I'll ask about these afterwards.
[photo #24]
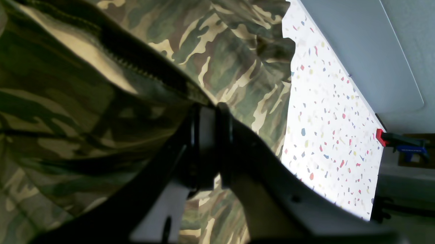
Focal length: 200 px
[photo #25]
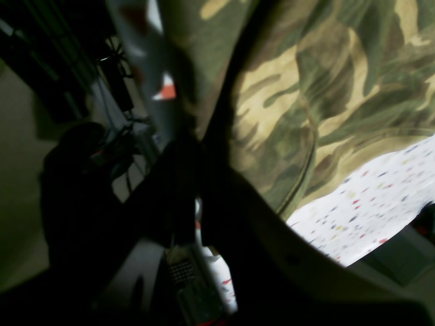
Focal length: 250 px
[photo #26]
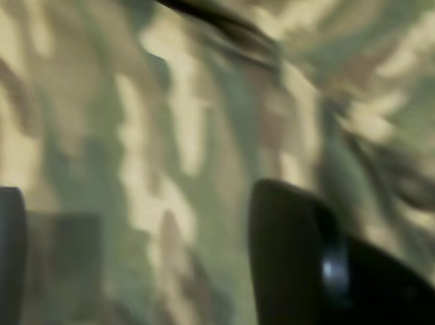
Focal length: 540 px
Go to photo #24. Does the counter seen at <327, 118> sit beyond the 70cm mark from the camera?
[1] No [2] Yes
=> 1
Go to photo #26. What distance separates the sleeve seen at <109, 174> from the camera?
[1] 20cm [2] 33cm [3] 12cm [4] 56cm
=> 1
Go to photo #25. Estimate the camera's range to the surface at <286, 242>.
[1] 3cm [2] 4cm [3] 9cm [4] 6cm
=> 4
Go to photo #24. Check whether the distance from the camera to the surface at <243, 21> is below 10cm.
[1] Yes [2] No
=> 2
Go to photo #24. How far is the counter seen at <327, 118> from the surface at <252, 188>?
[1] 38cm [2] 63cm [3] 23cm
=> 1
